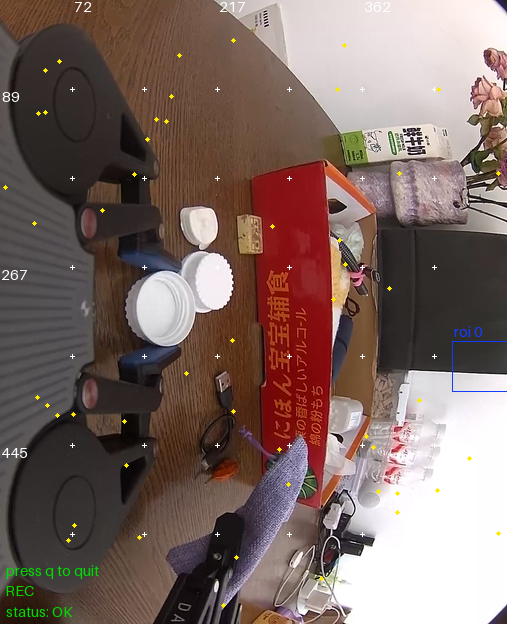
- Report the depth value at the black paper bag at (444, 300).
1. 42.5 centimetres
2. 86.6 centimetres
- 1. 42.5 centimetres
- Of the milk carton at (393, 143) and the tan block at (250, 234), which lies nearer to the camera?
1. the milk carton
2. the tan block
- 2. the tan block
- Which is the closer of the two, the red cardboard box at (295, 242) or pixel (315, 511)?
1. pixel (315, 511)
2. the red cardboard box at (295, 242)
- 2. the red cardboard box at (295, 242)
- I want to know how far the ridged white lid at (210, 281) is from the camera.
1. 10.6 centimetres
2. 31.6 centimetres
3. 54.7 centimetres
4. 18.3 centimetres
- 4. 18.3 centimetres
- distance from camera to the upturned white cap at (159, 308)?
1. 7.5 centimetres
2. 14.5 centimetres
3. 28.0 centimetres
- 2. 14.5 centimetres
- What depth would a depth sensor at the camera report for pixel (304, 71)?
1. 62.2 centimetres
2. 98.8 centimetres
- 1. 62.2 centimetres
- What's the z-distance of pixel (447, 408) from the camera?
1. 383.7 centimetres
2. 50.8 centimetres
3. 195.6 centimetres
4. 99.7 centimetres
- 2. 50.8 centimetres
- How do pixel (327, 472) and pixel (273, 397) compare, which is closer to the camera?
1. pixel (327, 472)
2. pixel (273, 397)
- 2. pixel (273, 397)
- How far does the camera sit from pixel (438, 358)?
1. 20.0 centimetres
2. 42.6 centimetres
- 2. 42.6 centimetres
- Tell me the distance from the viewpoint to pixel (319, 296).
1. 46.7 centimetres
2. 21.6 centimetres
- 2. 21.6 centimetres
